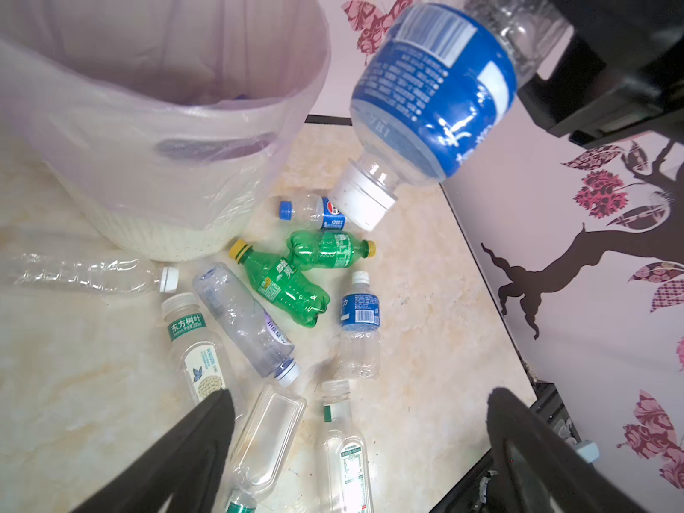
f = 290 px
Give me the direct distance from the bin seen at (x=156, y=177) to the spot at (x=683, y=141). I need it in centimetres. Answer in JSON. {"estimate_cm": 28.6}
Tell me how far it is between the spot at (x=93, y=369) and the spot at (x=123, y=238). I need it in centimetres. Answer in JSON. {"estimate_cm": 14.2}
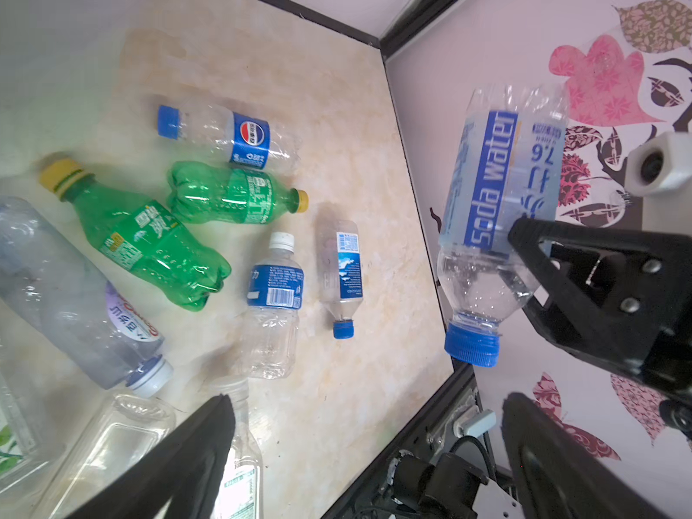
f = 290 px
Give me the direct distance from the Pepsi bottle seen at (x=237, y=137) to the spot at (x=550, y=143). I need it in centimetres. Answer in JSON. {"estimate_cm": 30.9}
Tell me how far it is between the spot at (x=421, y=164) and the spot at (x=579, y=207). I need it in centimetres. Answer in JSON. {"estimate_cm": 32.8}
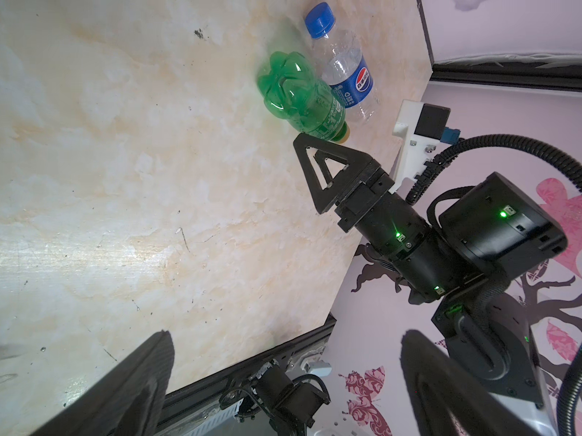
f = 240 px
Give me the direct distance from the spot at (x=269, y=19) to the spot at (x=528, y=239). I need it in centimetres. Answer in JSON. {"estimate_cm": 29.9}
Tell me how far it is between the spot at (x=95, y=187) and the spot at (x=369, y=55). I need it in centimetres. Answer in JSON. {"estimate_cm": 42.4}
